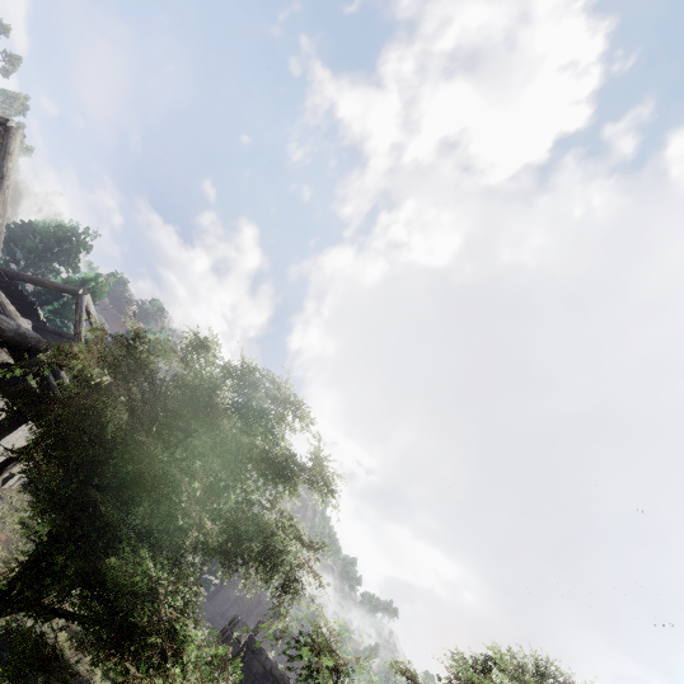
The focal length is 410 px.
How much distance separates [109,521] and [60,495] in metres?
1.06

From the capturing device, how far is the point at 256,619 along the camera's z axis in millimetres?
40154

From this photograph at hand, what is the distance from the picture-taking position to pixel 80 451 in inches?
275

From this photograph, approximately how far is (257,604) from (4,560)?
3338 cm

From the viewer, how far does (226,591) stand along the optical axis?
39.9m

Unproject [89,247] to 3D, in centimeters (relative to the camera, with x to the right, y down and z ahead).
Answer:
(-2338, -872, 3553)

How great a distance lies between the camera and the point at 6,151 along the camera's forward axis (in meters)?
10.9

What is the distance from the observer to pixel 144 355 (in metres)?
9.33

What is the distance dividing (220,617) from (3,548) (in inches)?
1253

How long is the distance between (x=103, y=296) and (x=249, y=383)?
2473 cm

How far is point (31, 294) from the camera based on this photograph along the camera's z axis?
27413 millimetres

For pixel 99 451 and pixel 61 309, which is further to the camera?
pixel 61 309

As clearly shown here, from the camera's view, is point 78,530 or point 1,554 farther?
point 1,554

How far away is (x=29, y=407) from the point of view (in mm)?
7902

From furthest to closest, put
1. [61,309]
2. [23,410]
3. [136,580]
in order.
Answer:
[61,309], [23,410], [136,580]

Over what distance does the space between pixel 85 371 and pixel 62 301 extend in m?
26.2

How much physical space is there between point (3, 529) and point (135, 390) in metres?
12.8

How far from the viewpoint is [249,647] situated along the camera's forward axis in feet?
49.7

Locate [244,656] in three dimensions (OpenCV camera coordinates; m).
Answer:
(-3.69, 11.51, 15.00)

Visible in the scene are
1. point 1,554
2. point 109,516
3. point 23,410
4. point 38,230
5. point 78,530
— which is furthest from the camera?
point 38,230

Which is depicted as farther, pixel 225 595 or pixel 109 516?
pixel 225 595

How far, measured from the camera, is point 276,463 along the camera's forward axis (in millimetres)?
8724

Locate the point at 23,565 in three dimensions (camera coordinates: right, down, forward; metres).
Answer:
(-4.99, 3.46, 6.08)
